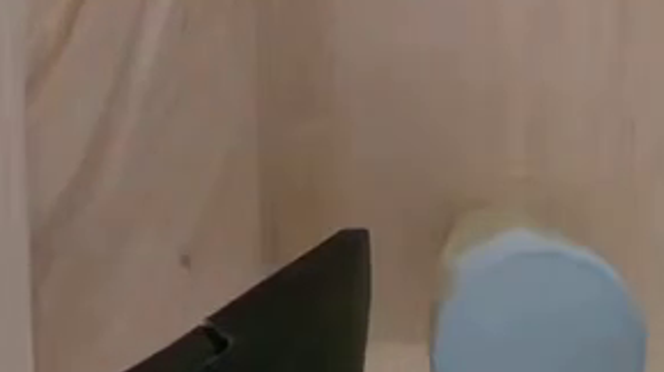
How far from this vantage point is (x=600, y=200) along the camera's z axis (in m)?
0.15

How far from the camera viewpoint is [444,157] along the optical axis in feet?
0.49

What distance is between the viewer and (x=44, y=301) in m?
0.16

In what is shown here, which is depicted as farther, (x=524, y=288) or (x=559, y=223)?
(x=559, y=223)

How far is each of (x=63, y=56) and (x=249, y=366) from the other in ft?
0.36

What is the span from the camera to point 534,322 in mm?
86

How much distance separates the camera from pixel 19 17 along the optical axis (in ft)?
0.52

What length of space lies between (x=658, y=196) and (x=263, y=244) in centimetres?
8.2

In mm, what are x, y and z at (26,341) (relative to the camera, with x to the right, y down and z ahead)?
(-59, 30, 163)

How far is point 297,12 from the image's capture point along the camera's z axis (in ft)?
0.50

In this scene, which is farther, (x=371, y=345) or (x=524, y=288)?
(x=371, y=345)

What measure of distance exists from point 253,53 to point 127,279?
0.169 ft

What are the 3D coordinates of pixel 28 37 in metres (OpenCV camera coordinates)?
(-0.059, -0.030, 0.159)

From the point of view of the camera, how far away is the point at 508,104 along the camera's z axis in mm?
149

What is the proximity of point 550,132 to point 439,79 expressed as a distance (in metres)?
0.03

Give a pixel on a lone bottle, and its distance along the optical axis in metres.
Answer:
[536,338], 0.087 metres

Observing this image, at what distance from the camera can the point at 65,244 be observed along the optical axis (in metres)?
0.16
